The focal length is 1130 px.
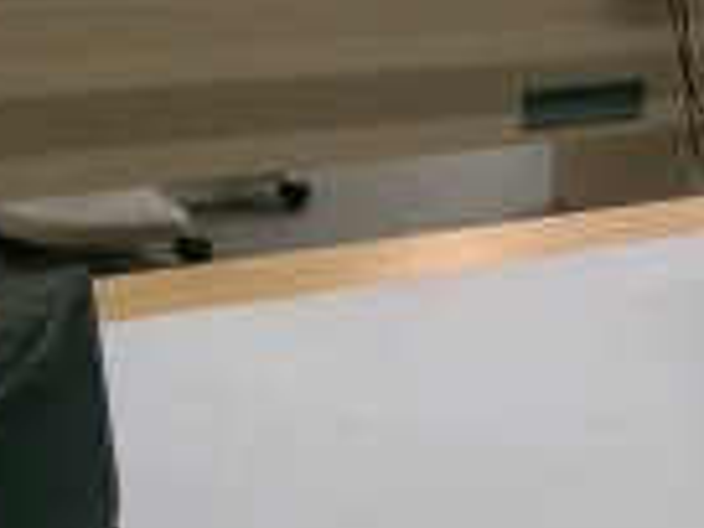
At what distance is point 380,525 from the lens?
1.081ft

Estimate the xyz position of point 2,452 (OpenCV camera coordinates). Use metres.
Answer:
(-0.022, 0.012, 0.078)

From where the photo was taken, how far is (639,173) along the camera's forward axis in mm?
1954

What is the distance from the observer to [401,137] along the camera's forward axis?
162.7cm

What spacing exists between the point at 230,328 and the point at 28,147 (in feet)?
3.622

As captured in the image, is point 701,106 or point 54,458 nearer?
point 54,458

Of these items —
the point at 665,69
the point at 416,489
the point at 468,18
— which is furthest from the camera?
the point at 665,69

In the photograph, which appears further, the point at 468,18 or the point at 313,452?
the point at 468,18

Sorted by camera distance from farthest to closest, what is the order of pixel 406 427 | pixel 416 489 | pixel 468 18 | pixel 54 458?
pixel 468 18 → pixel 406 427 → pixel 416 489 → pixel 54 458

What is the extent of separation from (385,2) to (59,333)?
4.894 feet

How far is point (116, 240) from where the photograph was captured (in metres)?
2.041

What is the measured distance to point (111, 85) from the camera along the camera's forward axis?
58.34 inches

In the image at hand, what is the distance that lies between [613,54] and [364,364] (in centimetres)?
134.9

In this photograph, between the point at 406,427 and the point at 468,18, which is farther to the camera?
the point at 468,18

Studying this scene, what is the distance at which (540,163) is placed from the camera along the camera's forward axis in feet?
8.419

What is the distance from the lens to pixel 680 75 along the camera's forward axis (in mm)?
1706

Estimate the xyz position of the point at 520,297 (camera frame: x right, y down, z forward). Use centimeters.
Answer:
(7.2, 1.4, 47.0)

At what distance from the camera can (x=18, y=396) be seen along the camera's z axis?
80mm

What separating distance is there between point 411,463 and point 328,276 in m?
0.201

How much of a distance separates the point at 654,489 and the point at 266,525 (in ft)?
0.384

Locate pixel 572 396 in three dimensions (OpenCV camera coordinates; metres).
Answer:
(0.079, 0.047, 0.394)

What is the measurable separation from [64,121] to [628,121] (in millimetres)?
827

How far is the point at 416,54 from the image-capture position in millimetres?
1578
